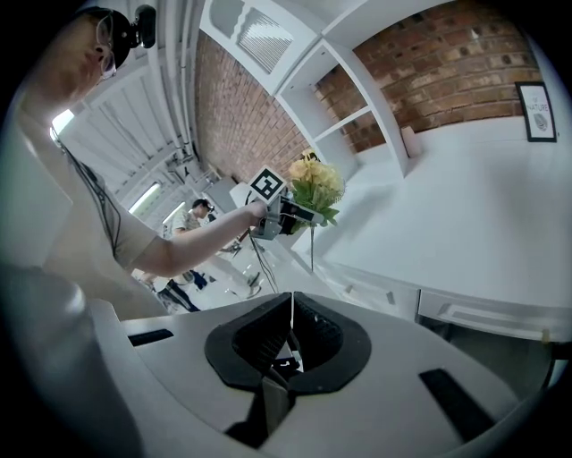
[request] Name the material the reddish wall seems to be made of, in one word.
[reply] Brick
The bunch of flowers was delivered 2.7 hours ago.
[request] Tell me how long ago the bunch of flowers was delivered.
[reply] 2.7 hours ago
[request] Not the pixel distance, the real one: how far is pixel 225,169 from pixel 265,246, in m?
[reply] 1.54 metres
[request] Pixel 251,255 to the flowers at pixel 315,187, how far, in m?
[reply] 2.50 metres
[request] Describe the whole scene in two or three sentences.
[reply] A person wearing glasses and a dark cap with a device attached stands beside a white desk with shelves, reaching out with a hand-held gripper near a bunch of flowers. Behind them is a large room with exposed pipes on the ceiling and other people in the background. A dark gripper is visible at the bottom of the view.
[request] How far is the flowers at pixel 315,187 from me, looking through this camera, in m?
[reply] 0.30 metres
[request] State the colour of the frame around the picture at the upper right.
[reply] Black
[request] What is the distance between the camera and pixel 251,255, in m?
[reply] 2.56 metres
